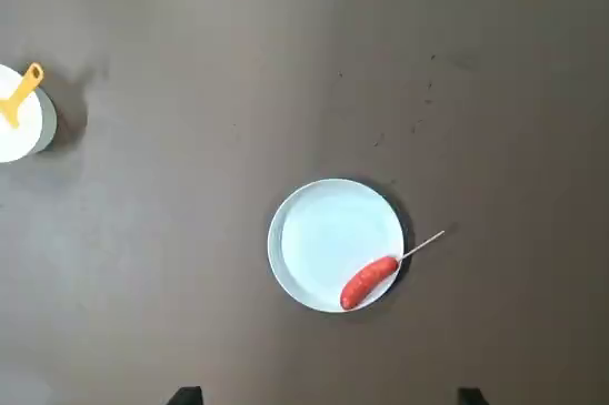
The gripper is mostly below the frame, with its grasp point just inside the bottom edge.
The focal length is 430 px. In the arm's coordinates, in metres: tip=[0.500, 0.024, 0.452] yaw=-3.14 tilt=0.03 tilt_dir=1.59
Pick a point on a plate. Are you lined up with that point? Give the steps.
Plate: pixel (322, 233)
Where the gripper would land: (351, 234)
Gap right in the image ≈ -0.040 m
Gap up in the image ≈ 0.002 m
Image right, in the arm's axes = (cos(yaw), sin(yaw)) = (cos(-3.14), sin(-3.14)) = (-1.000, -0.002)
Image up, in the arm's axes = (-sin(yaw), cos(yaw)) = (0.002, -1.000)
Move = gap right × image right + gap up × image up = -0.040 × (-1.000, -0.002) + 0.002 × (0.002, -1.000) = (0.040, -0.002) m
Goal = tip + move = (0.500, 0.024) + (0.040, -0.002) = (0.540, 0.022) m
Length of the move = √(0.040² + (-0.002)²) = 0.040 m
Lined up (within 0.02 m)? 0.040 ≥ 0.02, so no
